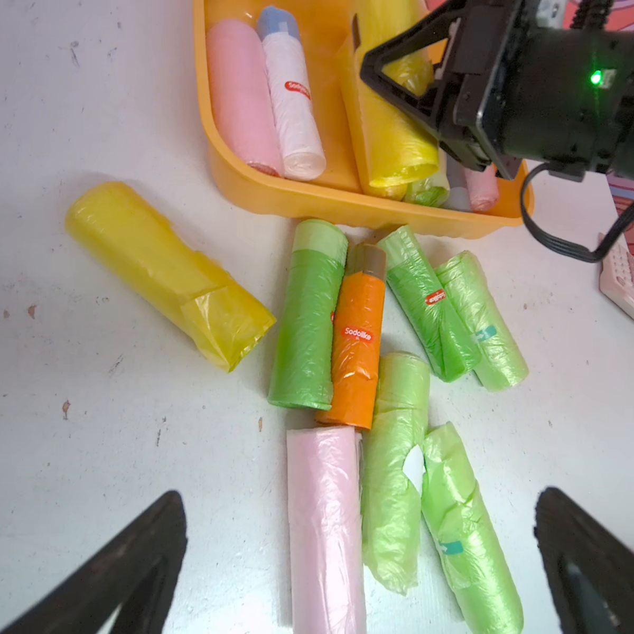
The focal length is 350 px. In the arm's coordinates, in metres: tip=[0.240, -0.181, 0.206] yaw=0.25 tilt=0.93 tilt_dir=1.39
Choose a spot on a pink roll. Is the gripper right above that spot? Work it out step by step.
Pink roll: at (325, 518)
Spot straight below the gripper: (226, 474)
Error right in the picture ≈ 0.058 m
Error up in the picture ≈ -0.025 m
Picture right, in the arm's axes = (cos(yaw), sin(yaw)) = (cos(0.25), sin(0.25)) = (0.969, 0.247)
Picture up, in the arm's axes = (-sin(yaw), cos(yaw)) = (-0.247, 0.969)
Move = error right * picture right + error up * picture up = 0.058 * (0.969, 0.247) + (-0.025) * (-0.247, 0.969) = (0.062, -0.010) m
Target = tip + move = (0.240, -0.181) + (0.062, -0.010) = (0.302, -0.191) m
Length of the move = sqrt(0.062^2 + (-0.010)^2) = 0.063 m
Lined up (within 0.02 m)? 0.063 >= 0.02, so no
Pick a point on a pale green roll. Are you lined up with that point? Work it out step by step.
Pale green roll: at (473, 560)
Spot straight below the gripper: (226, 474)
Error right in the picture ≈ 0.186 m
Error up in the picture ≈ -0.062 m
Picture right, in the arm's axes = (cos(yaw), sin(yaw)) = (cos(0.25), sin(0.25)) = (0.969, 0.247)
Picture up, in the arm's axes = (-sin(yaw), cos(yaw)) = (-0.247, 0.969)
Move = error right * picture right + error up * picture up = 0.186 * (0.969, 0.247) + (-0.062) * (-0.247, 0.969) = (0.196, -0.014) m
Target = tip + move = (0.240, -0.181) + (0.196, -0.014) = (0.436, -0.195) m
Length of the move = sqrt(0.196^2 + (-0.014)^2) = 0.196 m
Lined up (within 0.02 m)? 0.196 >= 0.02, so no
